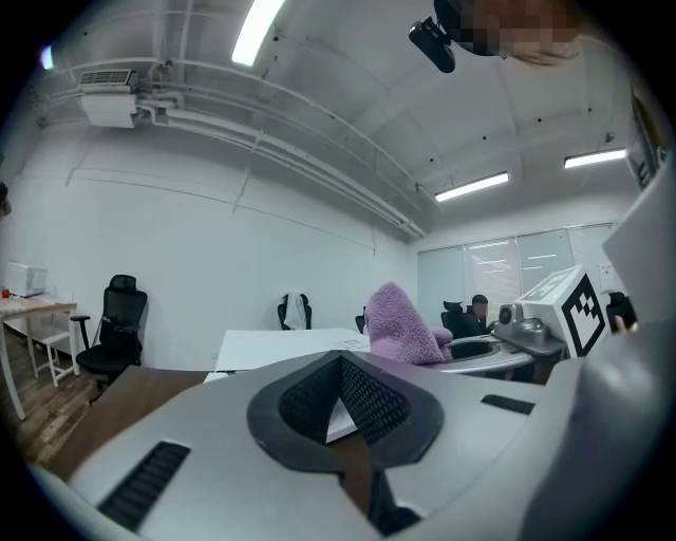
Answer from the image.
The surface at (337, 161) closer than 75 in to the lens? nope
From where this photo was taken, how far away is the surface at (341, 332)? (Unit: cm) It's 56.2 cm away.
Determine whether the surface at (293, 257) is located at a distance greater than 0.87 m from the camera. yep
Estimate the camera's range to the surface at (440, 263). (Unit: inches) I'd say 123.7 in.
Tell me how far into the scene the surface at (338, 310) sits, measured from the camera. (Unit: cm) It's roughly 239.8 cm from the lens.
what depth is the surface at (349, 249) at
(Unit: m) Around 2.680 m.
